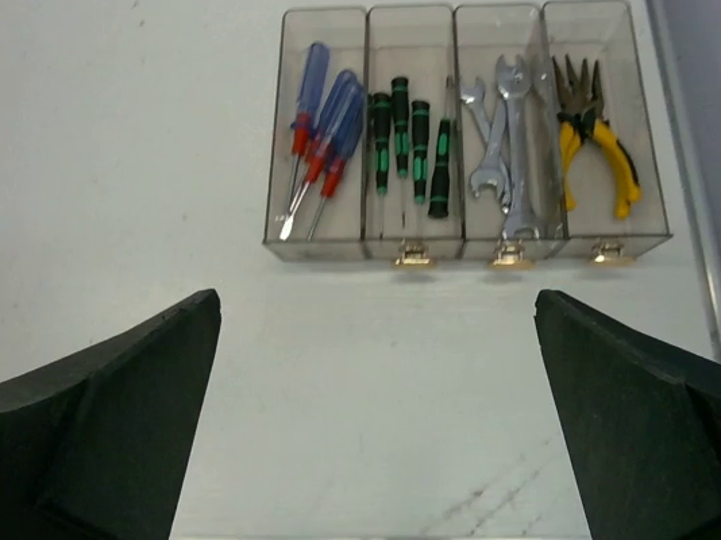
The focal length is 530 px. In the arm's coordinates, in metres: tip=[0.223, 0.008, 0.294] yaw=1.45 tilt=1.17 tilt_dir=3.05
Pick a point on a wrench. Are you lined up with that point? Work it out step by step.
Wrench: at (471, 95)
Going straight down, the gripper lands at: (406, 365)
Offset right in the picture ≈ 0.068 m
Offset up in the picture ≈ 0.250 m
Picture right, in the arm's axes = (cos(yaw), sin(yaw)) = (cos(1.45), sin(1.45)) = (0.121, 0.993)
Picture up, in the arm's axes = (-sin(yaw), cos(yaw)) = (-0.993, 0.121)
Move = offset right × picture right + offset up × picture up = 0.068 × (0.121, 0.993) + 0.250 × (-0.993, 0.121) = (-0.240, 0.098) m
New position = tip + move = (0.223, 0.008) + (-0.240, 0.098) = (-0.017, 0.106) m
Length of the move = √((-0.240)² + 0.098²) = 0.259 m
Lined up (within 0.02 m)? 0.259 ≥ 0.02, so no
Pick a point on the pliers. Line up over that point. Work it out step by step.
Pliers: at (582, 101)
Going straight down, the gripper lands at: (406, 365)
Offset right in the picture ≈ 0.167 m
Offset up in the picture ≈ 0.231 m
Picture right, in the arm's axes = (cos(yaw), sin(yaw)) = (cos(1.45), sin(1.45)) = (0.121, 0.993)
Picture up, in the arm's axes = (-sin(yaw), cos(yaw)) = (-0.993, 0.121)
Move = offset right × picture right + offset up × picture up = 0.167 × (0.121, 0.993) + 0.231 × (-0.993, 0.121) = (-0.209, 0.194) m
New position = tip + move = (0.223, 0.008) + (-0.209, 0.194) = (0.014, 0.202) m
Length of the move = √((-0.209)² + 0.194²) = 0.285 m
Lined up before moving (within 0.02 m)? 0.285 ≥ 0.02, so no
